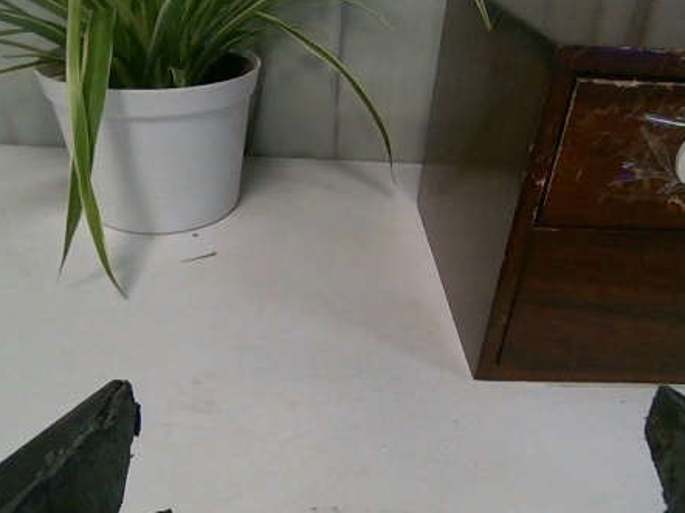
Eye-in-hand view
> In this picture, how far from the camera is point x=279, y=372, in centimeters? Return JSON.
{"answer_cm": 39}
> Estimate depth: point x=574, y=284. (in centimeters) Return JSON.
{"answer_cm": 35}
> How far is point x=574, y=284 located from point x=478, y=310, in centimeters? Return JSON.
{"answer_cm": 6}
